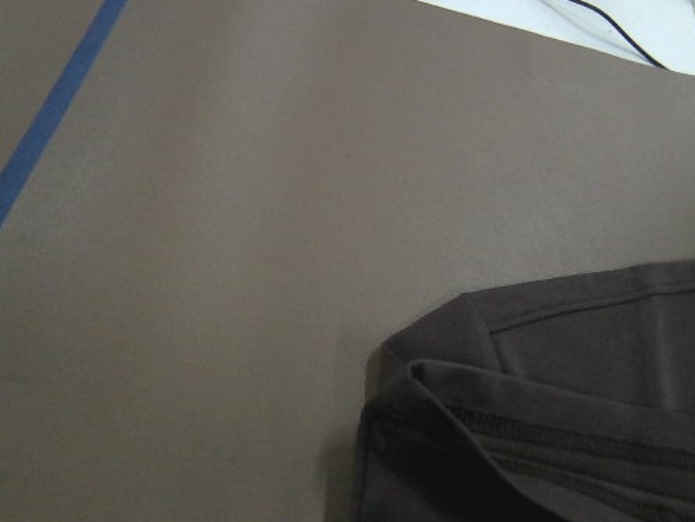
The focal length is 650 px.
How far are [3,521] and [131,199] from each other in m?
0.116

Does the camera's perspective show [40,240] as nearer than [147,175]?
Yes

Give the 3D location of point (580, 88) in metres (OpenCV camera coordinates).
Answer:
(0.119, -0.088, 0.330)

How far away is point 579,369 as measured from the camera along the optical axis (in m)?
0.248

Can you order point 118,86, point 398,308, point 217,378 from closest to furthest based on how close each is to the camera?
point 217,378 → point 398,308 → point 118,86

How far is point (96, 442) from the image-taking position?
199 millimetres

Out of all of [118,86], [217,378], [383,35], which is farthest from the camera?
[383,35]

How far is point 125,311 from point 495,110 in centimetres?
19.3

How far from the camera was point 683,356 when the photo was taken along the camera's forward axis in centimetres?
26.1

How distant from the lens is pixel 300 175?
0.266m

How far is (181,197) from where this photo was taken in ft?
0.817

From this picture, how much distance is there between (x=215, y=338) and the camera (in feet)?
0.735

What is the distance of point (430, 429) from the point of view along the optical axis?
222 millimetres

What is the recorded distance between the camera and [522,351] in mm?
247

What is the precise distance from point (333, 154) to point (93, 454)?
14.9 cm

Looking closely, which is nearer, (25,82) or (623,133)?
(25,82)

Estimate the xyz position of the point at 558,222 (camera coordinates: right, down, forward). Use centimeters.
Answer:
(9.1, -1.7, 28.2)

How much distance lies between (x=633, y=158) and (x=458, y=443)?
0.174 metres

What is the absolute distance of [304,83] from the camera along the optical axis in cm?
29.2

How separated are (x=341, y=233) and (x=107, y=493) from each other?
12.4cm

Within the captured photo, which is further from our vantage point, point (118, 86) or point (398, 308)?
point (118, 86)

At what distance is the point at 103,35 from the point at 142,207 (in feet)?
0.308

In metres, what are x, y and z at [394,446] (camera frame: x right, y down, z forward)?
(0.016, 0.062, 0.218)
